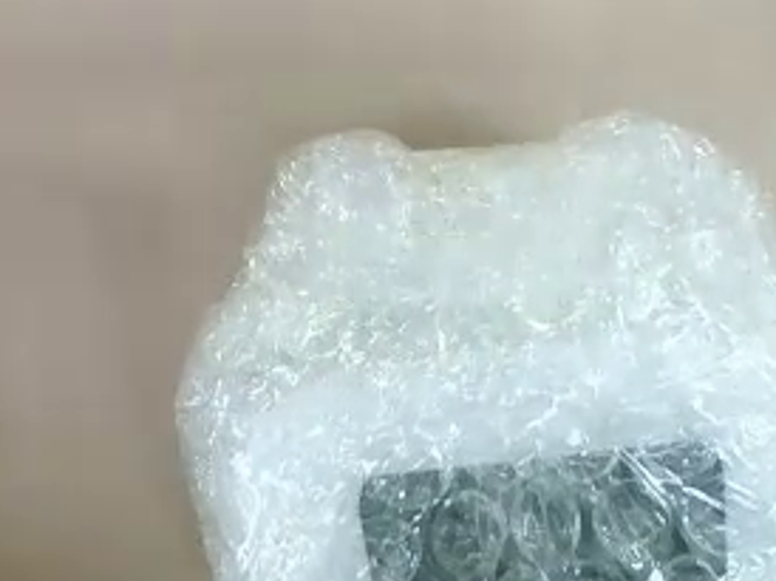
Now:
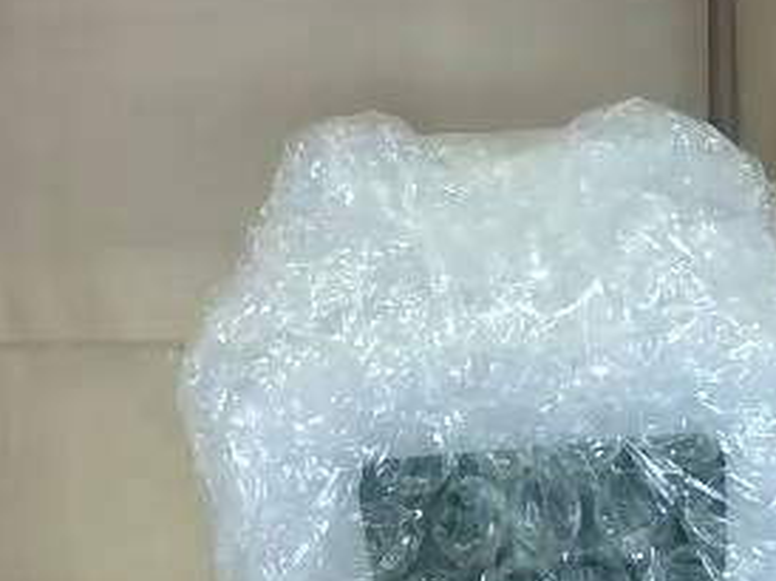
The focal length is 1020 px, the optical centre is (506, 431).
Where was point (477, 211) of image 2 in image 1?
moved
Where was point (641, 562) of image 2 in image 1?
moved
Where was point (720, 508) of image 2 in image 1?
moved
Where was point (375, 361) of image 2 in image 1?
moved
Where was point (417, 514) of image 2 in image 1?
moved
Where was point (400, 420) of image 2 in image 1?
moved
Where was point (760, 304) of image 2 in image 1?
moved
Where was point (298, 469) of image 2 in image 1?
moved
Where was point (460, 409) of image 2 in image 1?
moved
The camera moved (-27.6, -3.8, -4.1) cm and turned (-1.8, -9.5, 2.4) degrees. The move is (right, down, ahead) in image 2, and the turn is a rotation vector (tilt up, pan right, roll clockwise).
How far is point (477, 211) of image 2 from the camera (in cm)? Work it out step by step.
Same point in image 1: it moved, so can't triangulate
Estimated depth ≈ 11.1 cm
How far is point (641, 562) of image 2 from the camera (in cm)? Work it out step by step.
Same point in image 1: it moved, so can't triangulate
Estimated depth ≈ 10.8 cm
